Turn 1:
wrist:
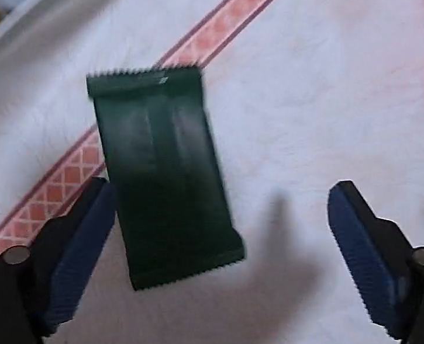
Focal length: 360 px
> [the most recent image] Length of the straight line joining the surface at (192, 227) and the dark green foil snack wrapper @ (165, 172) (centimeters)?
3 centimetres
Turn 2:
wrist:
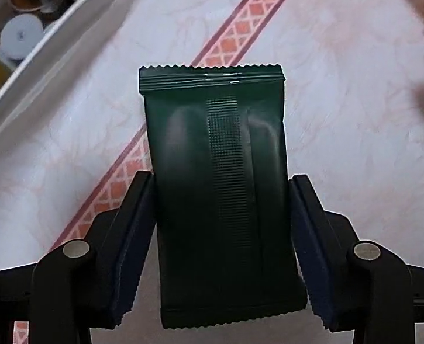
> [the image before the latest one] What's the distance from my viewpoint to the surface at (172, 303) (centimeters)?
16 centimetres
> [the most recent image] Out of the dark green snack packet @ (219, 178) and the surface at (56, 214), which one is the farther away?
the surface at (56, 214)
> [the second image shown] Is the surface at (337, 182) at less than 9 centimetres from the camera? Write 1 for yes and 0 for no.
0
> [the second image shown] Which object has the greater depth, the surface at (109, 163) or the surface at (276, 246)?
the surface at (109, 163)
